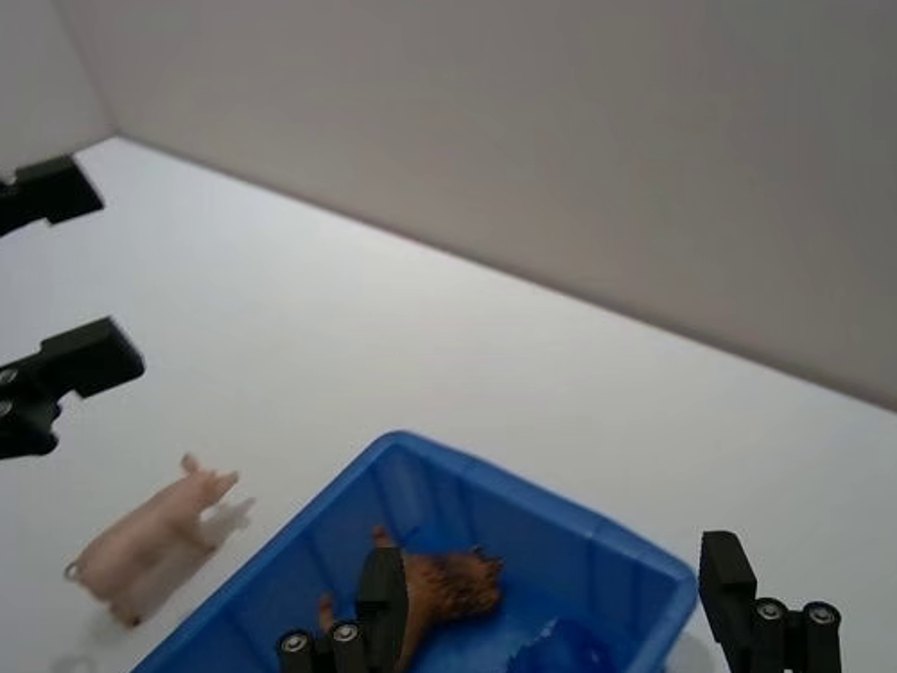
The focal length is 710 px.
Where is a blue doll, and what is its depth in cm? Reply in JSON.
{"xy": [562, 664], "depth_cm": 30.5}
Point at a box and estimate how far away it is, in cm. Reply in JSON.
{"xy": [539, 492], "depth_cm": 33.3}
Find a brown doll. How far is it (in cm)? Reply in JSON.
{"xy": [431, 591], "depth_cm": 34.3}
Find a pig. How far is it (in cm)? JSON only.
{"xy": [149, 541], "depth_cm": 36.8}
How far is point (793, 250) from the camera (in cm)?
43.9
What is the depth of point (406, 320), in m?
0.557
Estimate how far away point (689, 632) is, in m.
0.352
